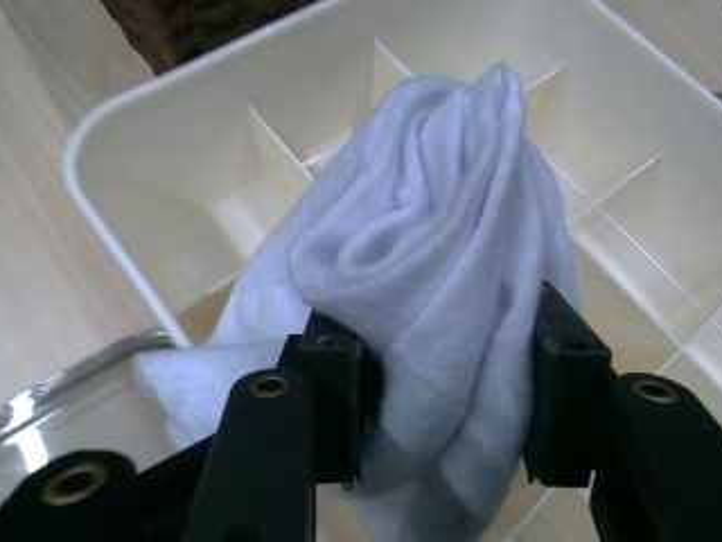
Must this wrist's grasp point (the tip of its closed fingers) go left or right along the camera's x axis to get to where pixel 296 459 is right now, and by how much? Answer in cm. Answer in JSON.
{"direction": "left", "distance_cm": 2.1}

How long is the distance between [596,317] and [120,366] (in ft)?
0.624

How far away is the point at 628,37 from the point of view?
0.606 ft

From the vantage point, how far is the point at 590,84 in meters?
0.206

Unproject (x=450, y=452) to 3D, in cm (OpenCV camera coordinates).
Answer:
(1.5, 3.0, 8.1)

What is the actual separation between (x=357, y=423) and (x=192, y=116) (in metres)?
0.138

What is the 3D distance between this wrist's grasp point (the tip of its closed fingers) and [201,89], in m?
0.111

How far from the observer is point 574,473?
7.4cm

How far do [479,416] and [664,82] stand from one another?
0.173 metres

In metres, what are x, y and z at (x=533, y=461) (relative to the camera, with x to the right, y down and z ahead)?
(0.028, 0.030, 0.077)

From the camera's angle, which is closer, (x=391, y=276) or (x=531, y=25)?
(x=391, y=276)

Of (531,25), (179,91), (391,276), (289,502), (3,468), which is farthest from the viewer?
(531,25)

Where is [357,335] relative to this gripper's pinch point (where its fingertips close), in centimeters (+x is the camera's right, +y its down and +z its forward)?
(-1.5, 0.4, -3.2)

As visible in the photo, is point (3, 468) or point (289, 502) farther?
point (3, 468)

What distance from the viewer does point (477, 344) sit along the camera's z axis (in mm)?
78

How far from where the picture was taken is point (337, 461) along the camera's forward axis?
0.077 metres

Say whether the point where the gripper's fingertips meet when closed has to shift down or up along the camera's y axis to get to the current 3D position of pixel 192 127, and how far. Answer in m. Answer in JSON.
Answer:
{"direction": "up", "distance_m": 0.058}

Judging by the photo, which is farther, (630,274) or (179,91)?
(630,274)

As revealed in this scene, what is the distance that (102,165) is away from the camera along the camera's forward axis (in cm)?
15.8

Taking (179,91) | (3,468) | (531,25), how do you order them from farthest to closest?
(531,25) → (3,468) → (179,91)

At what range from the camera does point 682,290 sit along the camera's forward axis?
21.8 centimetres

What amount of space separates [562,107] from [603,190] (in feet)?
0.145

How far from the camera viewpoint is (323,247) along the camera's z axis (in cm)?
8.7

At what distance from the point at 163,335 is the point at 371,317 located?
0.503 feet

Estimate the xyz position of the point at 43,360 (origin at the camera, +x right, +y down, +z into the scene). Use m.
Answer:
(-0.127, 0.036, 0.202)

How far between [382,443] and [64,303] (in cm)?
18.2

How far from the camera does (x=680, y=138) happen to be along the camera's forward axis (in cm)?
18.9
